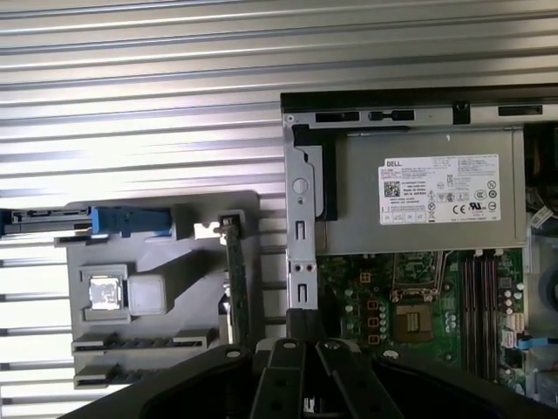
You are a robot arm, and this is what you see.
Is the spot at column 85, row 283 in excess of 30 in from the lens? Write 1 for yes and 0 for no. 0
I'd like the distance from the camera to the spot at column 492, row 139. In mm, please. Approximately 219 mm.
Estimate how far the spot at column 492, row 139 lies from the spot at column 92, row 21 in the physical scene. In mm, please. It's about 417 mm.
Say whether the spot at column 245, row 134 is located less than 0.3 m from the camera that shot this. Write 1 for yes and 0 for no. 0
